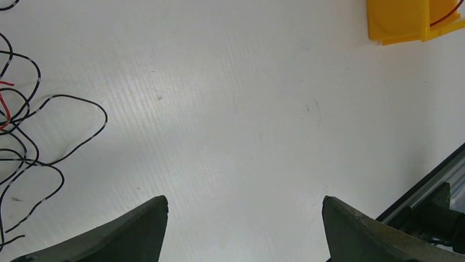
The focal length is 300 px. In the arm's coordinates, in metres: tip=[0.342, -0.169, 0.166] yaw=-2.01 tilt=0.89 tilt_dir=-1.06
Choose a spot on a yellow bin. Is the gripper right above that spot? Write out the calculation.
Yellow bin: at (403, 6)
Going straight down, the gripper lands at: (149, 160)
Error right in the picture ≈ 0.292 m
Error up in the picture ≈ 0.164 m
Picture right, in the arm's axes = (cos(yaw), sin(yaw)) = (cos(-2.01), sin(-2.01)) = (-0.425, -0.905)
Picture up, in the arm's axes = (-sin(yaw), cos(yaw)) = (0.905, -0.425)
Move = error right × picture right + error up × picture up = 0.292 × (-0.425, -0.905) + 0.164 × (0.905, -0.425) = (0.024, -0.334) m
Goal = tip + move = (0.342, -0.169) + (0.024, -0.334) = (0.366, -0.503) m
Length of the move = √(0.024² + (-0.334)²) = 0.335 m
Lined up (within 0.02 m)? 0.335 ≥ 0.02, so no
